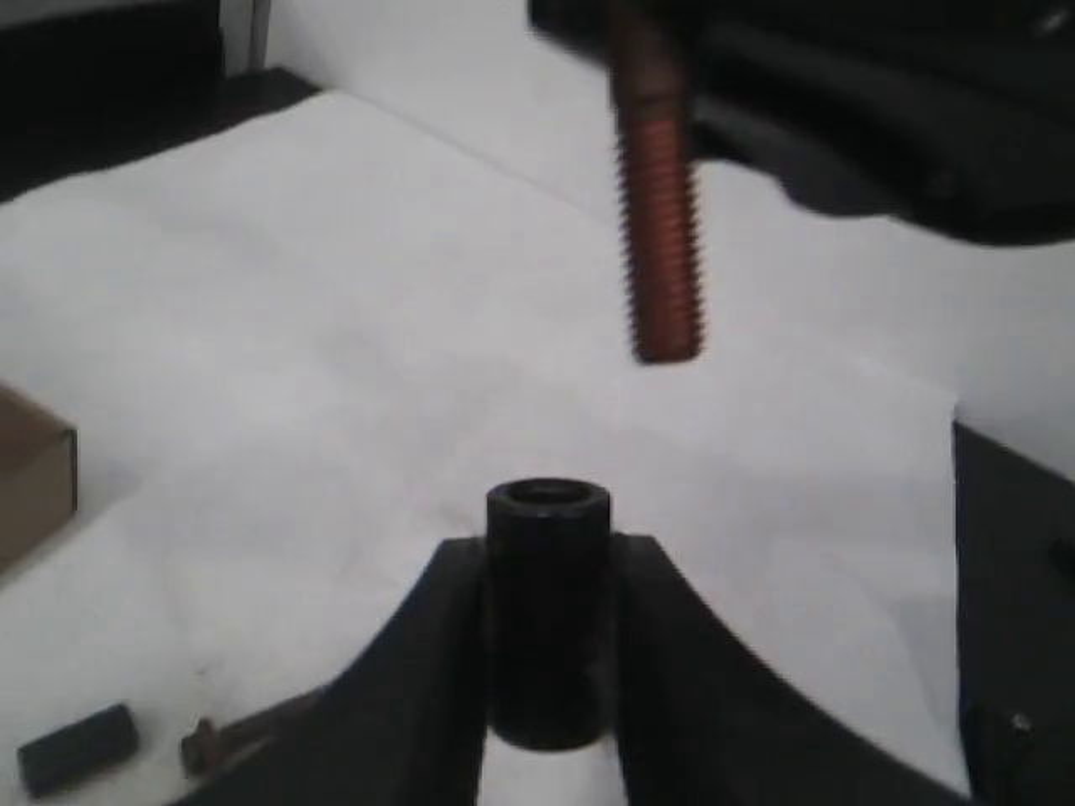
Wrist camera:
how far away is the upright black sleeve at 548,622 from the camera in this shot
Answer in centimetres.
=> Approximately 10.4 cm.
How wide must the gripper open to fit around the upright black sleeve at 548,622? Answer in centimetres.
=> Approximately 1.6 cm.
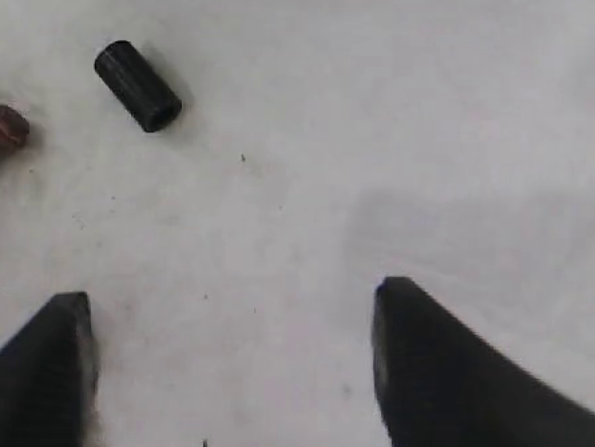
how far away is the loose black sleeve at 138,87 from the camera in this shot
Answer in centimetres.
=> Approximately 24.4 cm.
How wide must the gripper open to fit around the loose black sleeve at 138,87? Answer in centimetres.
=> Approximately 1.8 cm.
